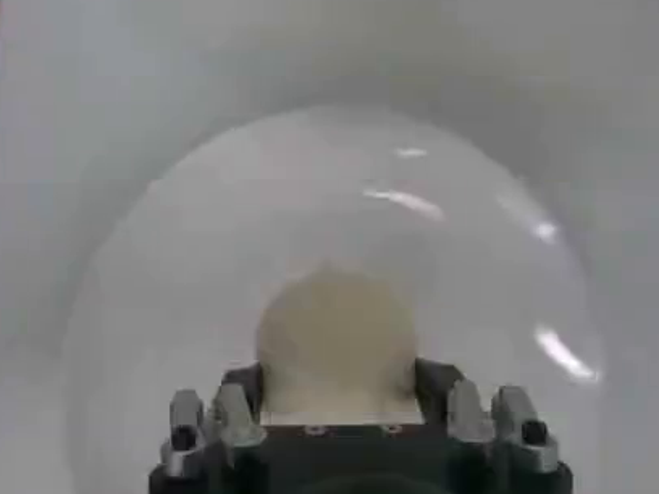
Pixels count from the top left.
Measured from the camera, the closer of the point at (570, 415) and the point at (4, 255) is the point at (4, 255).
Relative to the camera, the point at (109, 435) sits at a depth of 274 mm.
The camera's distance to the point at (226, 47) comes out to 303 mm.
The point at (341, 107) appears at a camera distance of 297 mm.
The distance from the camera to the point at (13, 68) is 282 mm.
Relative to the camera, the point at (107, 191) sits at a depth of 288 mm.
The point at (107, 191) lies at a distance from the point at (4, 255) of about 64 mm.
